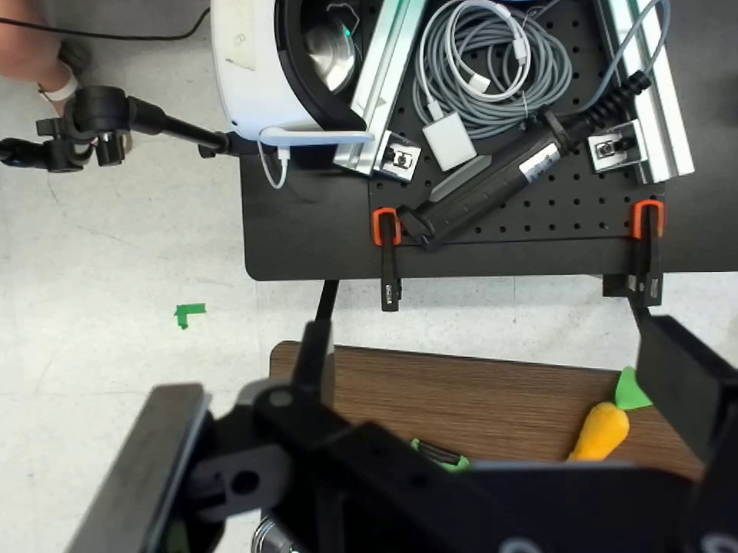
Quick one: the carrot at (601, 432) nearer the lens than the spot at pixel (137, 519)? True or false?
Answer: False.
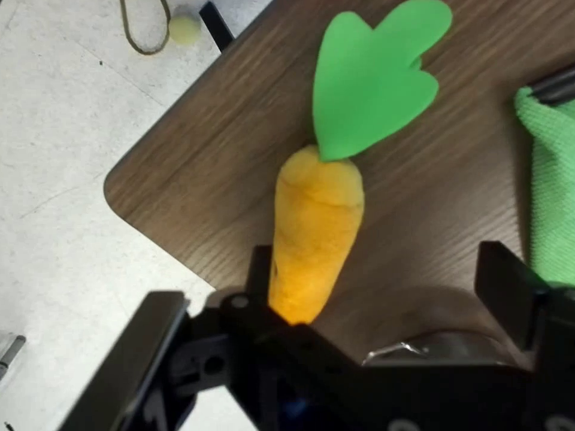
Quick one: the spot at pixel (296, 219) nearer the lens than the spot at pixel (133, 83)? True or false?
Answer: True.
